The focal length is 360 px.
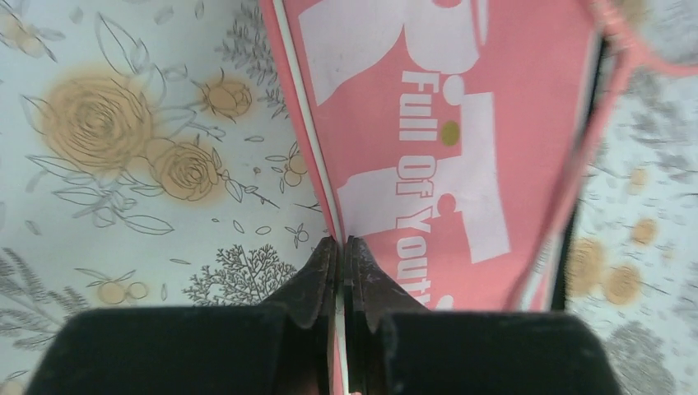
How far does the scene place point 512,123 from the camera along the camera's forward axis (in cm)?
18.6

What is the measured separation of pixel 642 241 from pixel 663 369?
106 mm

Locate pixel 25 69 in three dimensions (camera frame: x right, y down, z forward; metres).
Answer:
(-0.134, -0.054, 0.144)

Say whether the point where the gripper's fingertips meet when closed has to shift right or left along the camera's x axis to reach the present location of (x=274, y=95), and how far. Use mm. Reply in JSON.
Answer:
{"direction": "left", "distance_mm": 34}

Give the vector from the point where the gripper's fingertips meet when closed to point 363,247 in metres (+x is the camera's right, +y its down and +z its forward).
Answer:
(0.007, -0.002, -0.020)

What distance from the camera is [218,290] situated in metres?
0.18

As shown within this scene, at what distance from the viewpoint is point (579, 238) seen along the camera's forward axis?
22.4 cm

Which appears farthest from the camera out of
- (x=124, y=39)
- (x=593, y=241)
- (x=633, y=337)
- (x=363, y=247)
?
(x=633, y=337)

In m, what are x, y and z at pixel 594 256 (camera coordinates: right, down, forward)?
(0.160, 0.036, 0.229)

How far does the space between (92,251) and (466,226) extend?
0.590ft

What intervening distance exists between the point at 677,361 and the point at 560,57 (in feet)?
0.81

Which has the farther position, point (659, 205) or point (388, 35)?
point (659, 205)

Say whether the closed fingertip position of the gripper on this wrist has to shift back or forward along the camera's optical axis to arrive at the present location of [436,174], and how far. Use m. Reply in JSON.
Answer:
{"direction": "forward", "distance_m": 0.025}

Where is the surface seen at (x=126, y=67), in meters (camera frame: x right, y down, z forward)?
(-0.098, -0.058, 0.153)

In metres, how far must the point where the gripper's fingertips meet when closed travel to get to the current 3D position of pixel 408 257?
0.04

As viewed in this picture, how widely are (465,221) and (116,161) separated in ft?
0.56

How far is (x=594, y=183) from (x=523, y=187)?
0.220 feet

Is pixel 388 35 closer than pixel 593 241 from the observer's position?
Yes

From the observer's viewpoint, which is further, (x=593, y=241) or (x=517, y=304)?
(x=593, y=241)

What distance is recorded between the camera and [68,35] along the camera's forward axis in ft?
0.48

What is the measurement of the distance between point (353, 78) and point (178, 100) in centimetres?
8.0

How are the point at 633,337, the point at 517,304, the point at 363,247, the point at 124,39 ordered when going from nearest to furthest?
the point at 363,247 < the point at 124,39 < the point at 517,304 < the point at 633,337

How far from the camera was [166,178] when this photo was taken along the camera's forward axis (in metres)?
0.16

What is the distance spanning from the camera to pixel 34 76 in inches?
5.72

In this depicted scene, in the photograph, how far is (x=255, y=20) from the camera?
0.531 feet

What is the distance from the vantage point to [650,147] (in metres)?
0.23

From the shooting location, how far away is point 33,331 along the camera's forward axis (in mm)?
159
